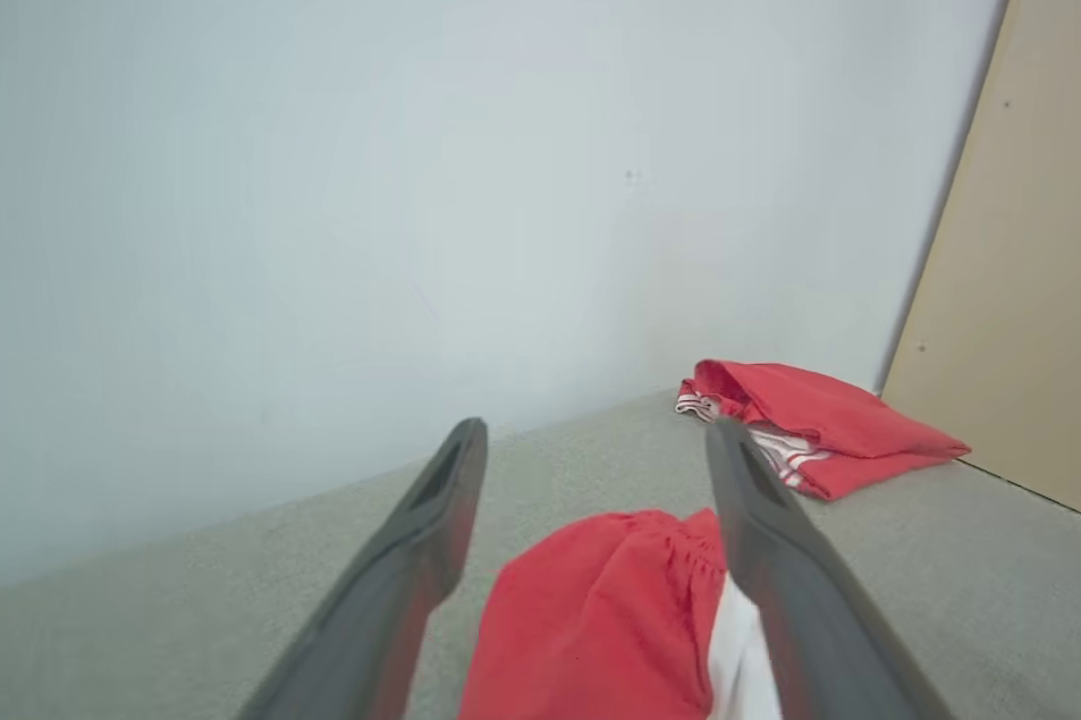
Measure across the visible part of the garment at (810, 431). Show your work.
Real size ≈ 20.1 cm
Endpoints: (689, 377), (903, 472)
Size in the image = √((903 − 689)² + (472 − 377)²) = 234 px
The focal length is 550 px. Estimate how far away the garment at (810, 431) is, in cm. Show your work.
Distance from the camera = focal length × real size / size in the image = 550 × 20.1 / 234 = 47.2 cm
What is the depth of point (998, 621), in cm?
32.8
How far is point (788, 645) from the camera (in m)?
0.072
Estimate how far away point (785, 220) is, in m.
0.809
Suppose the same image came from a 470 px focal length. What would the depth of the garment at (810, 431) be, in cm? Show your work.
Distance from the camera = focal length × real size / size in the image = 470 × 20.1 / 234 = 40.4 cm
